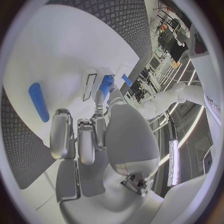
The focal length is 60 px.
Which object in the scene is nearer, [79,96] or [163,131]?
[79,96]

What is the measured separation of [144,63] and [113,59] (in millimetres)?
458

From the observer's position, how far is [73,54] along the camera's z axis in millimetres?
58

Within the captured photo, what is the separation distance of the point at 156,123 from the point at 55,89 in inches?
105.14

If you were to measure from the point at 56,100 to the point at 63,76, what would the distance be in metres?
0.035

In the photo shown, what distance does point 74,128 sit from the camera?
0.210 m

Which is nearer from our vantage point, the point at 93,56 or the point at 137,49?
the point at 93,56

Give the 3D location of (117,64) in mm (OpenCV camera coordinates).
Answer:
(22, -103, 150)

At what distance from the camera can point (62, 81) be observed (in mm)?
69

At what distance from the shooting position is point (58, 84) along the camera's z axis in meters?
0.067

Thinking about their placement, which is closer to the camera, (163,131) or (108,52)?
(108,52)

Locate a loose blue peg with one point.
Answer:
(38, 100)

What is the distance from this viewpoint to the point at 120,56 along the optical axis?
0.135 meters

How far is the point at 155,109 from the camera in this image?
1.012ft

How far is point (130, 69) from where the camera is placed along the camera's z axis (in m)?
0.252

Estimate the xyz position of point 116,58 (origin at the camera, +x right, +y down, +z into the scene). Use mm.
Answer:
(17, -102, 131)

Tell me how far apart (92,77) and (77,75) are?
26mm

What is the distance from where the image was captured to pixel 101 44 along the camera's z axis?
0.077 meters
